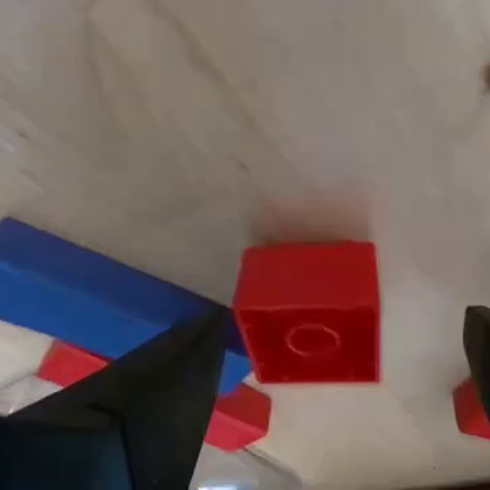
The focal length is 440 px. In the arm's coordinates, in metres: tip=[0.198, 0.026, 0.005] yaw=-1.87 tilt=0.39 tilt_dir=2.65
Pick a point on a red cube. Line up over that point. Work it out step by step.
Red cube: at (308, 312)
Spot straight below the gripper: (346, 322)
Offset right in the picture ~ -0.009 m
Offset up in the picture ~ 0.013 m
Picture right, in the arm's axes = (cos(yaw), sin(yaw)) = (cos(-1.87), sin(-1.87)) = (-0.295, -0.956)
Picture up, in the arm's axes = (-sin(yaw), cos(yaw)) = (0.956, -0.295)
Move = offset right * picture right + offset up * picture up = -0.009 * (-0.295, -0.956) + 0.013 * (0.956, -0.295) = (0.015, 0.005) m
New position = tip + move = (0.198, 0.026) + (0.015, 0.005) = (0.213, 0.031) m
Distance to move = sqrt(0.015**2 + 0.005**2) = 0.016 m
Lined up before the move (within 0.02 m)? 0.016 < 0.02, so yes
